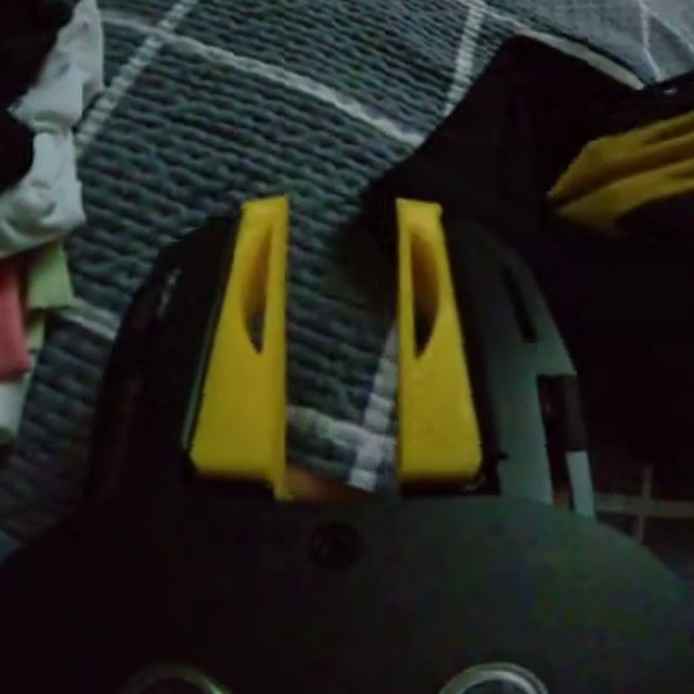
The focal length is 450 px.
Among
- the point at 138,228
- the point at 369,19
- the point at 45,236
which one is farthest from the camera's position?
the point at 369,19

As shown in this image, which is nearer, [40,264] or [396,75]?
[40,264]

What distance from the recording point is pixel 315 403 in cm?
32.3

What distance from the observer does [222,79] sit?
1.102 ft

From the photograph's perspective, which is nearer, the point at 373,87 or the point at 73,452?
the point at 73,452

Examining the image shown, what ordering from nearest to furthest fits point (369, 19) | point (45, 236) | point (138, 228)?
point (45, 236)
point (138, 228)
point (369, 19)

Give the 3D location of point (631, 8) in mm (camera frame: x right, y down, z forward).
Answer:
(505, -529, 513)

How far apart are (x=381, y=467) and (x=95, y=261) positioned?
0.838 ft

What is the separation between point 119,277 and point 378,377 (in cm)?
20.3

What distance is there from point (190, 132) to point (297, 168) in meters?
0.097

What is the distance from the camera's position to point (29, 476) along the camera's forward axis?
266mm

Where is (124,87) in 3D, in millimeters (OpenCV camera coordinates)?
(-200, -214, 314)

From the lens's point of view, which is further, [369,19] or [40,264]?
[369,19]

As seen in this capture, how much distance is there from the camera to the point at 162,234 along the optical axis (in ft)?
1.017

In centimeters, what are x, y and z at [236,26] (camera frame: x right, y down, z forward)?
(-11.1, -30.3, 34.6)

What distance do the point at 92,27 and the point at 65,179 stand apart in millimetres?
160

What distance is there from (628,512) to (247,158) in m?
0.480

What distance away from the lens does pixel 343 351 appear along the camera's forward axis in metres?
0.333

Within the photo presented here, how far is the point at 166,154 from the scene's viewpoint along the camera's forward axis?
12.48 inches

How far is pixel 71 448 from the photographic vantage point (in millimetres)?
277

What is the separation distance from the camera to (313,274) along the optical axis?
33.5 centimetres

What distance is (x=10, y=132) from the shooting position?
7.38 inches

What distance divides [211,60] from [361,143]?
16.3 cm
